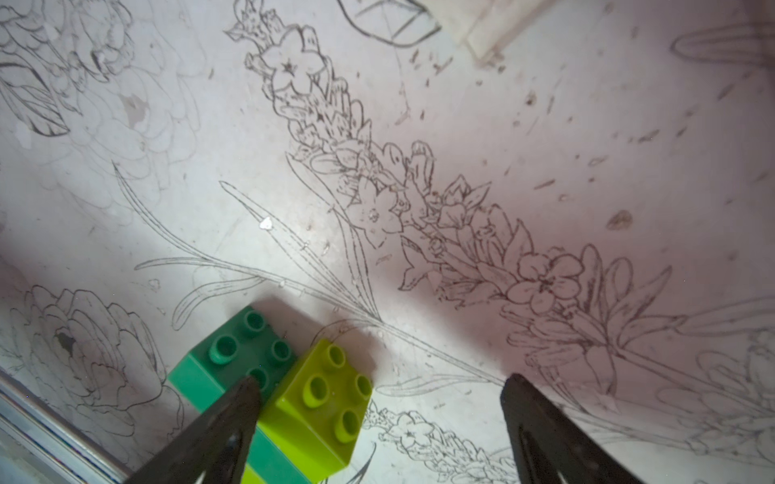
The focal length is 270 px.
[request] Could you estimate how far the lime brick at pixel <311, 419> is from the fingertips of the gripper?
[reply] 0.026 m
